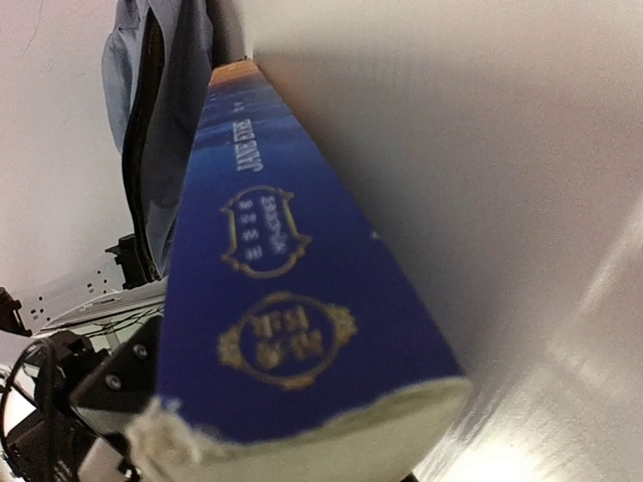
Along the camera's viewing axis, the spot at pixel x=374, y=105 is 10.9 centimetres out.
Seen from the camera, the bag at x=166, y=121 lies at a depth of 21.7 centimetres.
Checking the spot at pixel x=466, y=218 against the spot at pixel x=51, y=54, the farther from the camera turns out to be the spot at pixel x=51, y=54.
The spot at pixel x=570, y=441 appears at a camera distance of 6.3 centimetres.
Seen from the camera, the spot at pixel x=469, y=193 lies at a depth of 8.4 centimetres.
